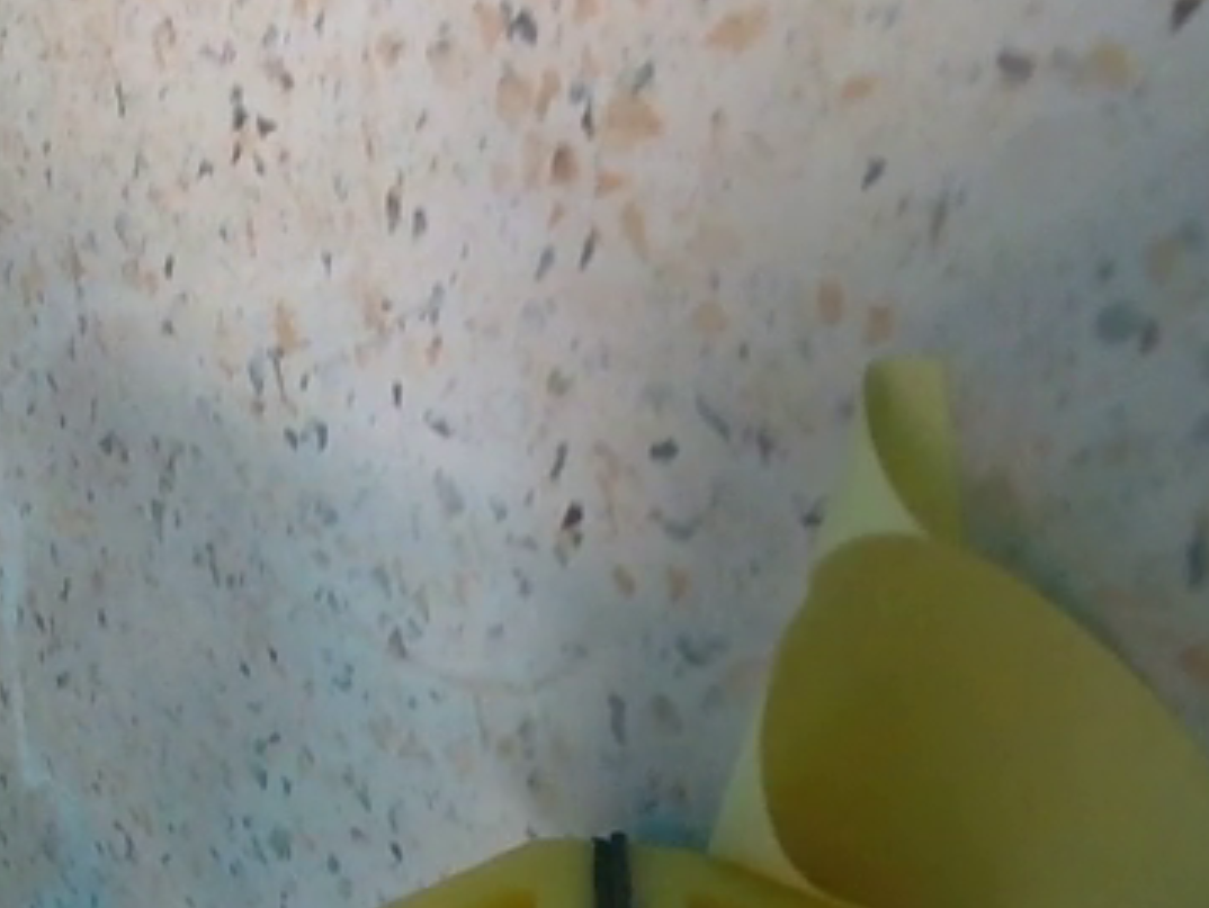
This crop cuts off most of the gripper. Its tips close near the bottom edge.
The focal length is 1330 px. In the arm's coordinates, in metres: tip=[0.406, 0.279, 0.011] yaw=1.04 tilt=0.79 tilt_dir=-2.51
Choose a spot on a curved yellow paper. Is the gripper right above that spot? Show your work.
Curved yellow paper: at (964, 771)
Going straight down, the gripper lands at: (641, 891)
Error right in the picture ~ 0.027 m
Error up in the picture ~ 0.018 m
Picture right, in the arm's axes = (cos(yaw), sin(yaw)) = (cos(1.04), sin(1.04)) = (0.506, 0.862)
Picture up, in the arm's axes = (-sin(yaw), cos(yaw)) = (-0.862, 0.506)
Move = error right * picture right + error up * picture up = 0.027 * (0.506, 0.862) + 0.018 * (-0.862, 0.506) = (-0.002, 0.032) m
Target = tip + move = (0.406, 0.279) + (-0.002, 0.032) = (0.404, 0.311) m
Distance to move = sqrt((-0.002)**2 + 0.032**2) = 0.032 m
Lined up (within 0.02 m)? 0.032 >= 0.02, so no
